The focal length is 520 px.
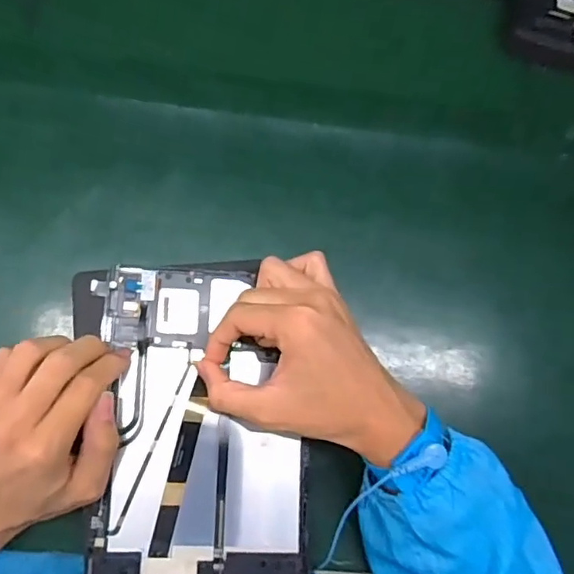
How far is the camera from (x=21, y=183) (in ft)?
1.318

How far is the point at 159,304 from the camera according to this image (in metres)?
0.376

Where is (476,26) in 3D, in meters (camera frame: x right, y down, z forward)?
(0.170, -0.239, 0.500)

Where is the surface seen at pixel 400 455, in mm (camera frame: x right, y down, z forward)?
(68, 106, 333)

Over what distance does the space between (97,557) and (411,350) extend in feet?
0.915

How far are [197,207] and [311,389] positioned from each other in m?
0.185

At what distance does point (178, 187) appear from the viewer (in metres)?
0.424

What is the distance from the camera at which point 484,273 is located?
46.7 centimetres

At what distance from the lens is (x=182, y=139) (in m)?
0.426

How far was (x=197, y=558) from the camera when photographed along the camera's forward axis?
35.1cm

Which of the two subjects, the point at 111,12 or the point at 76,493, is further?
the point at 111,12

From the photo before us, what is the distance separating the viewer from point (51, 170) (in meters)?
0.406

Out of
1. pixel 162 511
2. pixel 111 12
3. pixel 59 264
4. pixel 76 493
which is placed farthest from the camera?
pixel 111 12

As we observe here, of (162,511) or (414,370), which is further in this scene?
(414,370)

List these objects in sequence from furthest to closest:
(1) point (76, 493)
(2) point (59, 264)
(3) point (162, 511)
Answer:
(2) point (59, 264) > (3) point (162, 511) > (1) point (76, 493)

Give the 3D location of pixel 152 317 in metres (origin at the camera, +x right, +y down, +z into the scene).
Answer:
(-0.101, 0.023, 0.373)

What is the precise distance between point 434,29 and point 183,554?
49.5 centimetres

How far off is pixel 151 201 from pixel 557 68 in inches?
14.88

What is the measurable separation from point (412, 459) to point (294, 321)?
112 millimetres

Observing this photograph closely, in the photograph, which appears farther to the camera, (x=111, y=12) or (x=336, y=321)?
(x=111, y=12)

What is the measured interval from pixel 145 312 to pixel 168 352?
34mm

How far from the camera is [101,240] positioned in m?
0.412

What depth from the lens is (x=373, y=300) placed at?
0.438m
